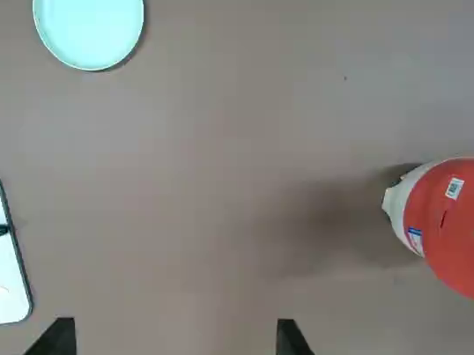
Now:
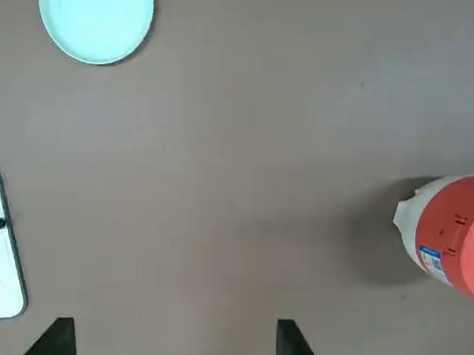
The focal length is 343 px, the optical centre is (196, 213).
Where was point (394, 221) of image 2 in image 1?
[382, 207]
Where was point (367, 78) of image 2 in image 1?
[350, 73]
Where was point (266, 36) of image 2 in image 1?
[252, 37]
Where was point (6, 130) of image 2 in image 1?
[5, 138]
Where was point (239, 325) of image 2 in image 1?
[240, 316]
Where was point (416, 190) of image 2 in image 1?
[401, 177]
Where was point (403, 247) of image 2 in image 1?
[392, 231]
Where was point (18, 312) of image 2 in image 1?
[24, 316]
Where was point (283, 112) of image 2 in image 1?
[272, 108]
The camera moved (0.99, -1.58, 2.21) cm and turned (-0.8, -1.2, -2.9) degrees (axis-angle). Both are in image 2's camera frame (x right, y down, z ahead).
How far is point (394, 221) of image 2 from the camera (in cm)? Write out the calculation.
Match in image 1: (382, 207)
Lens distortion: small
With the camera's turn undone = (382, 207) rotated by (0.8, 1.2, 2.9) degrees = (392, 212)
Disparity in y = 212 - 221 = -9 px, too small to triangulate
Depth ~ 60.5 cm
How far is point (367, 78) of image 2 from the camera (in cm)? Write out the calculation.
Match in image 1: (350, 73)
Lens distortion: small
With the camera's turn undone = (350, 73) rotated by (0.8, 1.2, 2.9) degrees = (367, 74)
Disparity in y = 74 - 78 = -4 px, too small to triangulate
Depth ~ 56.3 cm
